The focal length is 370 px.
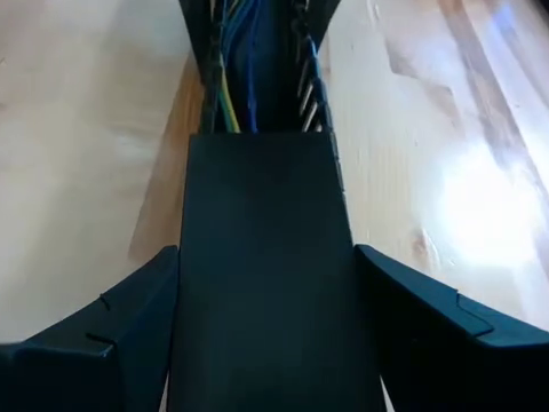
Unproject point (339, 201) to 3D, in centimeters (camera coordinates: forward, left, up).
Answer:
(10.7, -1.8, 0.1)

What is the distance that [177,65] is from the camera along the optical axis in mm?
217

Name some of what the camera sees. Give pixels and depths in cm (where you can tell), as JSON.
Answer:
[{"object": "flat black lid", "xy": [267, 252], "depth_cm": 9.6}, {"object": "cables", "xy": [227, 101]}]

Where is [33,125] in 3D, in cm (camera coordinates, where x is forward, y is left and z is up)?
(17.0, 11.6, 3.9)

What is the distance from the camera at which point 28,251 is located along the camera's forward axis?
0.456 feet

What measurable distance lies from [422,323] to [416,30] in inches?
11.84

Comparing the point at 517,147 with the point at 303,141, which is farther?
the point at 517,147

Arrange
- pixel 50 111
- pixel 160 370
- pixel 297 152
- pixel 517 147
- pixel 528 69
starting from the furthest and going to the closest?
1. pixel 528 69
2. pixel 517 147
3. pixel 50 111
4. pixel 297 152
5. pixel 160 370

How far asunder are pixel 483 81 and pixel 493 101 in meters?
0.021

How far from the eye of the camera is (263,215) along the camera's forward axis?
10.2 centimetres

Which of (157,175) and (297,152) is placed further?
(157,175)

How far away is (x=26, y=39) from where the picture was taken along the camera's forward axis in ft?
0.649

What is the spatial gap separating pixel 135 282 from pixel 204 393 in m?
0.028

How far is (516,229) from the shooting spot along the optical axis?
215 millimetres

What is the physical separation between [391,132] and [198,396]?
7.79 inches

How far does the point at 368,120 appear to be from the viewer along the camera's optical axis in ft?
0.768

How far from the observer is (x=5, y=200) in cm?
14.7

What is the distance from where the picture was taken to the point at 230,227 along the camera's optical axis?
0.326 ft
